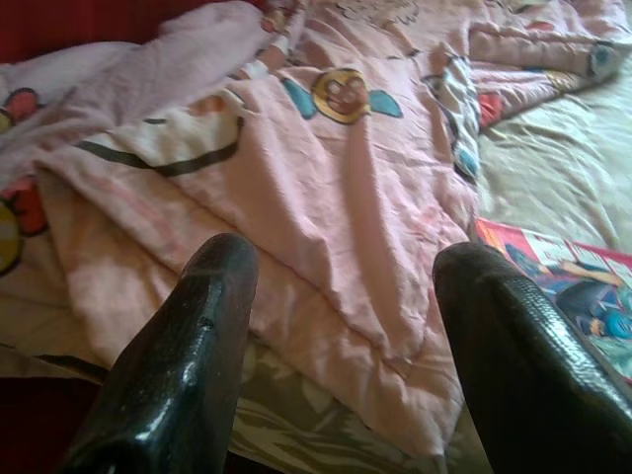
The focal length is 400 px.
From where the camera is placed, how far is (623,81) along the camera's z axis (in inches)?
28.23

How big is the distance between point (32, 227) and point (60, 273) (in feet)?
0.14

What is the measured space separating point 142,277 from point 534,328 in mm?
278

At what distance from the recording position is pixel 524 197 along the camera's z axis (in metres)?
0.45

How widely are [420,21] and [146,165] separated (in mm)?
627

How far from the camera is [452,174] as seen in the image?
0.42 metres

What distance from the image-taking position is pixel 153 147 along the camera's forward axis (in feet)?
1.01

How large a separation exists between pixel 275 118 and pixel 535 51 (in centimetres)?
52.1

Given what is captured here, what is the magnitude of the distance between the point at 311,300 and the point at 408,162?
180mm

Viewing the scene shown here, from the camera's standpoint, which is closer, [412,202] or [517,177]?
[412,202]

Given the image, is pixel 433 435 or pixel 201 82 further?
pixel 201 82

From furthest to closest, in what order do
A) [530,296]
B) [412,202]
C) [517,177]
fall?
1. [517,177]
2. [412,202]
3. [530,296]

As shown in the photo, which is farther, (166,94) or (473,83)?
(473,83)

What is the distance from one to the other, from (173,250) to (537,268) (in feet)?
1.06

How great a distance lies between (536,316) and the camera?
62 millimetres

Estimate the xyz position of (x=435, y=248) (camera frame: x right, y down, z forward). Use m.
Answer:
(0.106, 0.009, 0.345)

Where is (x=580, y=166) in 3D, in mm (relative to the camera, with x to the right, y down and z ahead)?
(341, -92, 501)

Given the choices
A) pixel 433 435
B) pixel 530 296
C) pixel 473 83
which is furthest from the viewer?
pixel 473 83

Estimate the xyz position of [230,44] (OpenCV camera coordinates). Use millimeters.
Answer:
(-103, -236, 482)

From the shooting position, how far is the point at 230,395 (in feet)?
0.25

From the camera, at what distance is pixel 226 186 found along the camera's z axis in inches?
12.19

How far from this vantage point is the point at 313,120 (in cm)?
38.1

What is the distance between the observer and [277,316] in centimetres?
30.3
